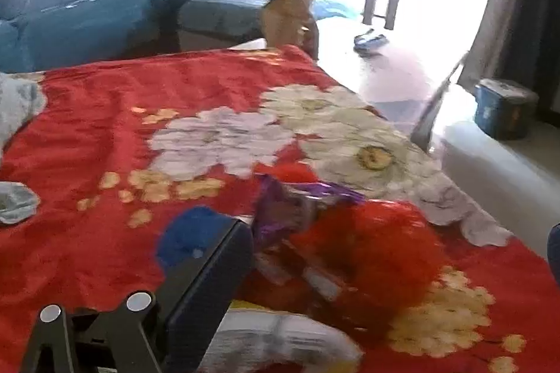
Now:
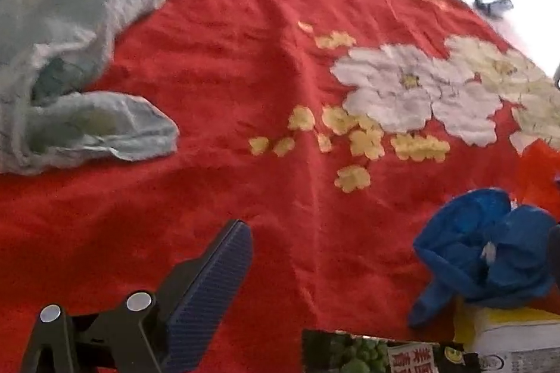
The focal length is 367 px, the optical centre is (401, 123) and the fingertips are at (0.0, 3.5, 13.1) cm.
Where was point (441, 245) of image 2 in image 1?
[168, 253]
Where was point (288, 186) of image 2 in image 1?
[91, 227]
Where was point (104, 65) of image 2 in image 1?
out of view
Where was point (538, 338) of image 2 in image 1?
[230, 323]
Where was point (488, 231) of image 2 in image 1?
[193, 237]
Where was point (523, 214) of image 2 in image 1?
[216, 222]
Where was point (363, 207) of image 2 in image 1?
[143, 237]
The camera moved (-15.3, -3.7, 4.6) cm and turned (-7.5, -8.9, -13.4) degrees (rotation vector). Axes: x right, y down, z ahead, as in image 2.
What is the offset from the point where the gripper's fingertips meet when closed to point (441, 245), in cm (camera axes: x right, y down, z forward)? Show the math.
Match in image 1: (168, 253)
Lens distortion: too large to triangulate
Estimated depth ≈ 17.5 cm
Right of the camera ≈ 2.0 cm
Down from the camera ≈ 6.1 cm
From the fingertips = (right, down, depth) − fingertips = (2.0, 6.1, 17.5) − (0.0, 3.5, 13.1) = (2.0, 2.6, 4.4) cm
Is that point where the fingertips would close? no
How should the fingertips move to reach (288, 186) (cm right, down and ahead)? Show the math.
Match in image 1: (91, 227)
Lens distortion: too large to triangulate
Estimated depth ≈ 19.4 cm
Right of the camera ≈ -6.2 cm
Down from the camera ≈ 3.5 cm
From the fingertips = (right, down, depth) − fingertips = (-6.2, 3.5, 19.4) − (0.0, 3.5, 13.1) = (-6.2, 0.0, 6.3) cm
Is that point where the fingertips would close? no
